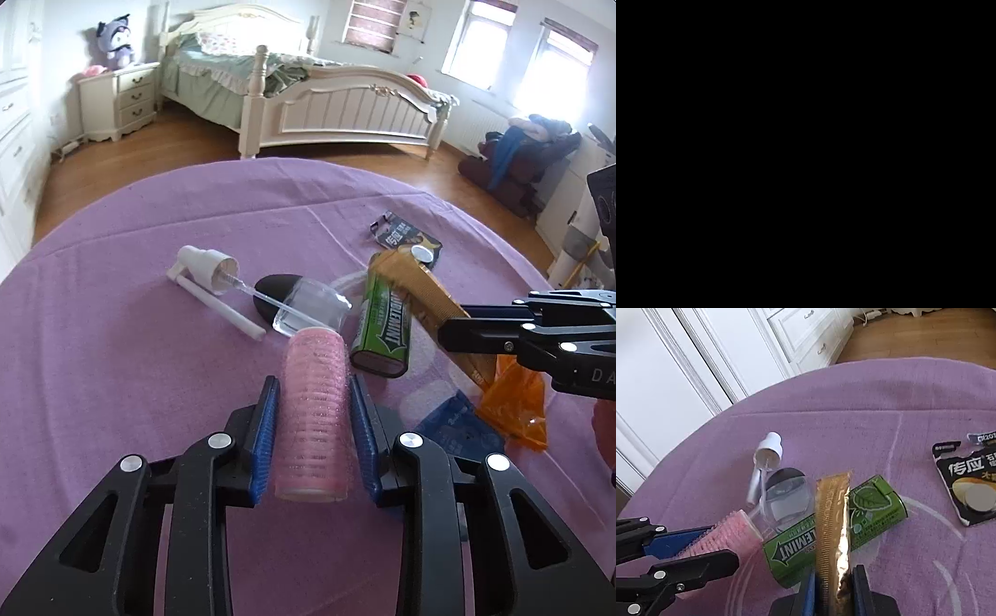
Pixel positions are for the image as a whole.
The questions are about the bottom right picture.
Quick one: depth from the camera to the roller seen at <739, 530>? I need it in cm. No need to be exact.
16cm
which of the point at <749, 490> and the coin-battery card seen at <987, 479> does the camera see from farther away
The point at <749, 490>
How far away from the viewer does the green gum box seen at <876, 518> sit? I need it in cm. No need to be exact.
14cm
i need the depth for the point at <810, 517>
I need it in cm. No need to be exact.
16cm
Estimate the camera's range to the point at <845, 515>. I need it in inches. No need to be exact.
5in
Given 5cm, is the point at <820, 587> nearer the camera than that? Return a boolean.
False
